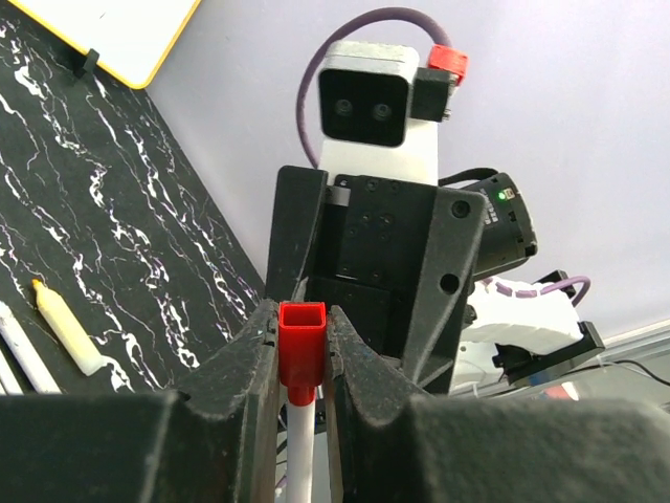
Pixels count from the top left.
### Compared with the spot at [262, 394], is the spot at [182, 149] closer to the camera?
No.

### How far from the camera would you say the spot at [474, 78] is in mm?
673 millimetres.

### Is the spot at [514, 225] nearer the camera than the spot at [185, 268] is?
Yes.

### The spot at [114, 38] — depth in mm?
603 millimetres.

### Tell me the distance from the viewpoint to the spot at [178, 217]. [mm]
660 millimetres.

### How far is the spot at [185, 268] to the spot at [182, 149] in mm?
254 millimetres.

